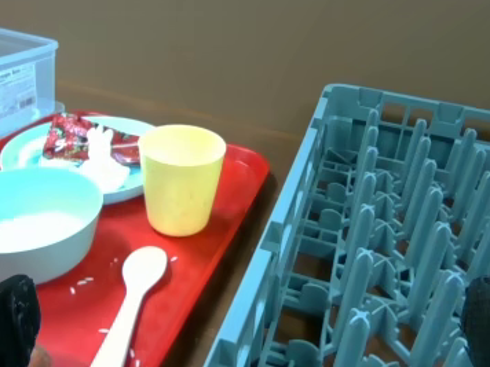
Query: To keep clear of the yellow cup, should the operator jog the gripper to the right or left, as seen in the camera image?
Result: right
Query: If someone wants the gripper to touch the yellow cup, which way, left or right, should they move it in the camera's view?
Result: left
